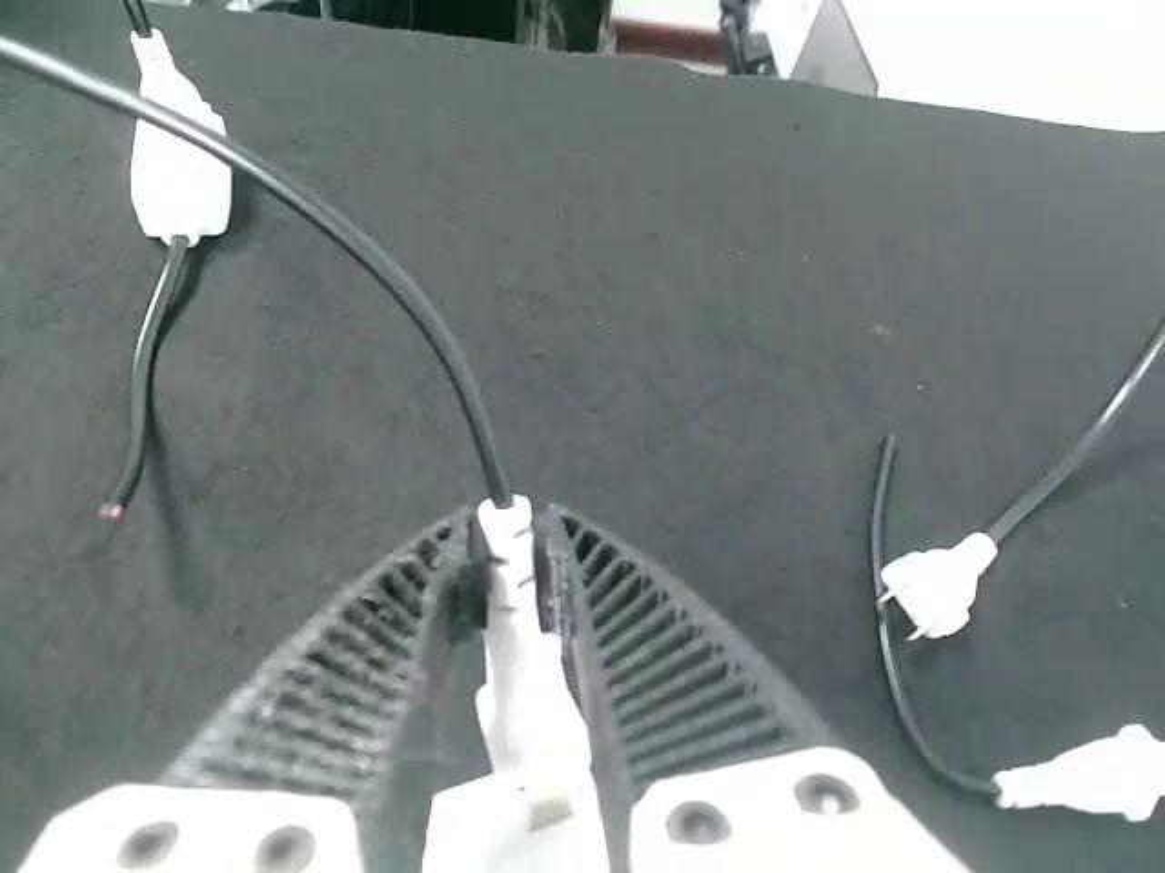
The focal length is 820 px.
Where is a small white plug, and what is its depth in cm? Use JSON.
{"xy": [932, 582], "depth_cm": 24.4}
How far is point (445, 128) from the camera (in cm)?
33.4
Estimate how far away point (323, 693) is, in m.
0.091
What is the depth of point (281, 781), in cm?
8.1
